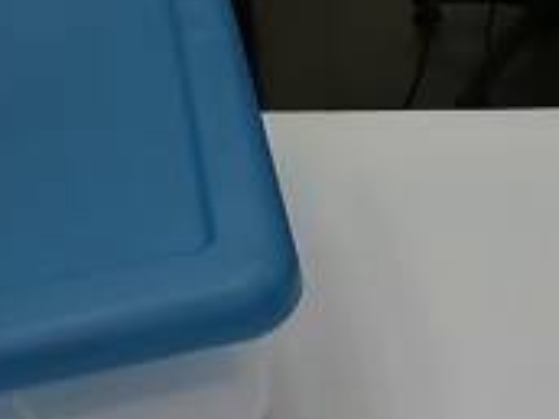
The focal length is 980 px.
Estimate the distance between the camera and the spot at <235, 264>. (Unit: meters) 0.326 metres.
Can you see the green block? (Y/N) N.
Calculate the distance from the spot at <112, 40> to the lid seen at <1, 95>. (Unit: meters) 0.058 metres.
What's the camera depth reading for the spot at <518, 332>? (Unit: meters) 0.563 metres.
